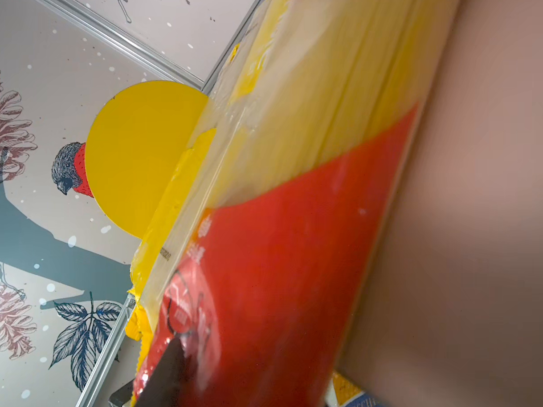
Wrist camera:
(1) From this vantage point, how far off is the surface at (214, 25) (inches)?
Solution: 22.4 inches
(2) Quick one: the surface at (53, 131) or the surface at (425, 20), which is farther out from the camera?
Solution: the surface at (53, 131)
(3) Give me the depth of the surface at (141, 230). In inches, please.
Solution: 14.1 inches
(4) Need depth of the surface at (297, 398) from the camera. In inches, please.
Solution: 2.8 inches
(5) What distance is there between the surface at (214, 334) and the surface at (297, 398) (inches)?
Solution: 0.9 inches
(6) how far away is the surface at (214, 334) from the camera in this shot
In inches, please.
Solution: 2.8 inches
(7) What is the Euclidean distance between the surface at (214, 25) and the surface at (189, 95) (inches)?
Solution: 10.6 inches
